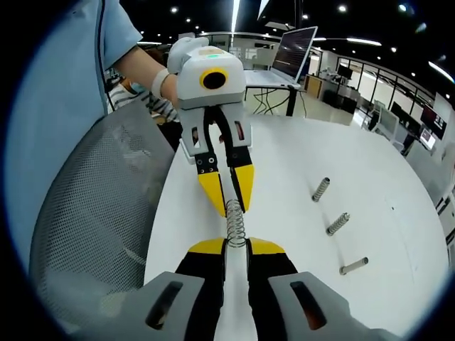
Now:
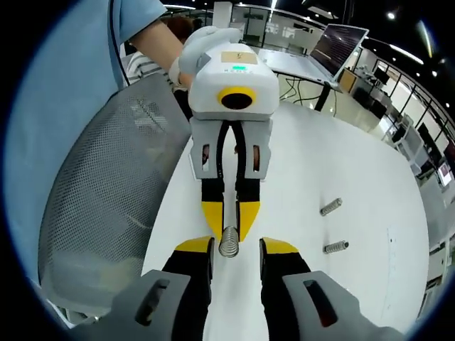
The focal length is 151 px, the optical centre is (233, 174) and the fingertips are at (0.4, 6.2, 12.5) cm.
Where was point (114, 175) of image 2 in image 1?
[105, 196]
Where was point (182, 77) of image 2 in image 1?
[164, 88]
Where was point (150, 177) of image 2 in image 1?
[139, 203]
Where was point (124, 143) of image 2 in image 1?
[113, 165]
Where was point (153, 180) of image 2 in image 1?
[142, 207]
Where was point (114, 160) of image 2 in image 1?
[105, 182]
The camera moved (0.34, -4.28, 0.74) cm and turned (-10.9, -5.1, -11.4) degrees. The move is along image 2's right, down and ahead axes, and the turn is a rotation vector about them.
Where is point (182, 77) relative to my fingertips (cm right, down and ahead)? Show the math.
Match in image 1: (164, 88)
Lens distortion: too large to triangulate
Estimated depth ≈ 16.5 cm
Right of the camera ≈ -6.9 cm
Down from the camera ≈ -13.1 cm
Offset = (right, down, depth) - fingertips = (-6.9, -13.1, 16.5) - (0.4, 6.2, 12.5) = (-7.3, -19.3, 4.0) cm
Between the fingers? no
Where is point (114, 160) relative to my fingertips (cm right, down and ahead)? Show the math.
Match in image 1: (105, 182)
Lens distortion: too large to triangulate
Estimated depth ≈ 18.8 cm
Right of the camera ≈ -19.1 cm
Down from the camera ≈ -2.2 cm
Offset = (right, down, depth) - fingertips = (-19.1, -2.2, 18.8) - (0.4, 6.2, 12.5) = (-19.5, -8.4, 6.3) cm
Between the fingers? no
